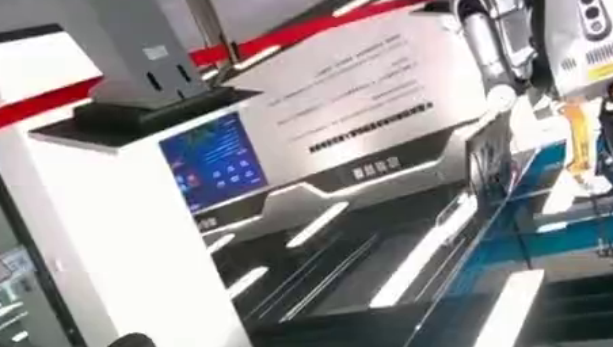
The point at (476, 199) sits 504.0cm from the camera.
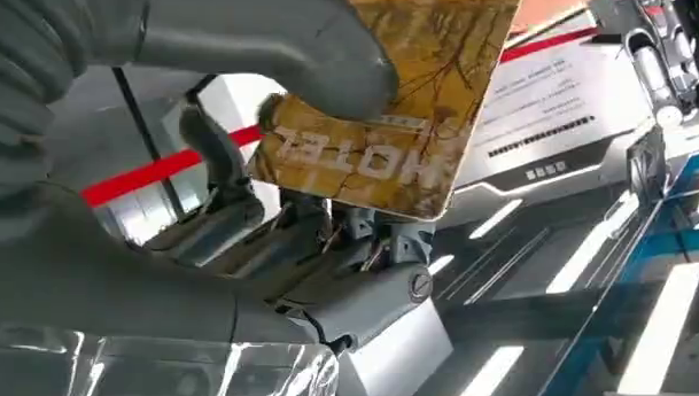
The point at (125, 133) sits 343.2cm from the camera.
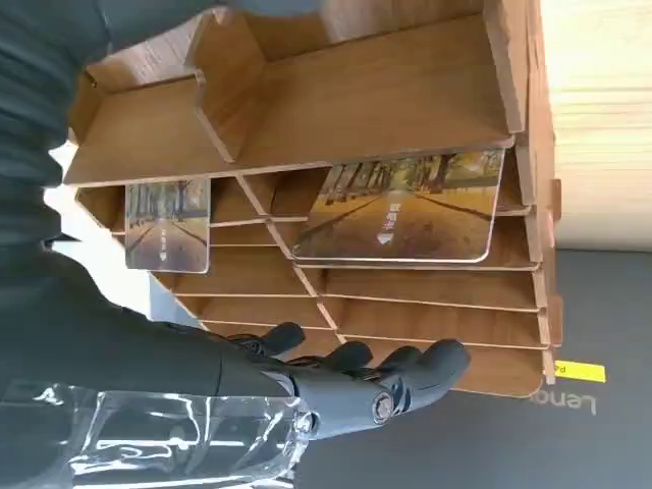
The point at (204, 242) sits 19.3cm from the camera.
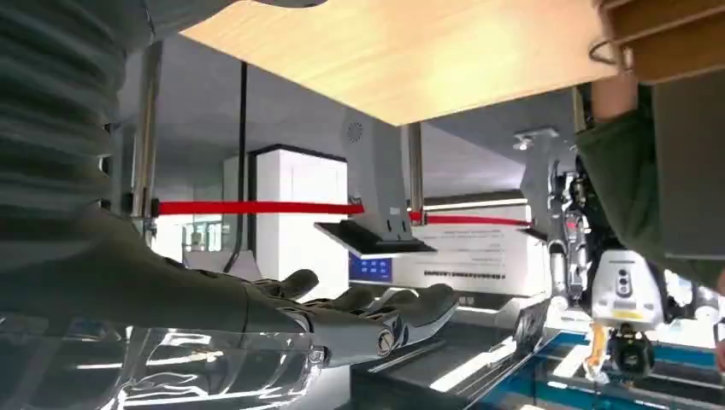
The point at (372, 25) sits 39.0cm from the camera.
